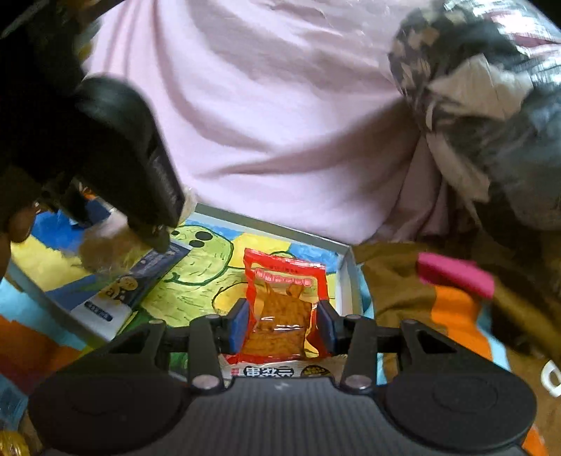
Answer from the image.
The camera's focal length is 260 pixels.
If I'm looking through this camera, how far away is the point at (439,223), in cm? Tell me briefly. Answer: Approximately 38.5 centimeters.
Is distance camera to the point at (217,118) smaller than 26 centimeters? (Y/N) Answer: N.
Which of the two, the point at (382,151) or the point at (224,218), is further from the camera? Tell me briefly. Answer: The point at (382,151) is the farther one.
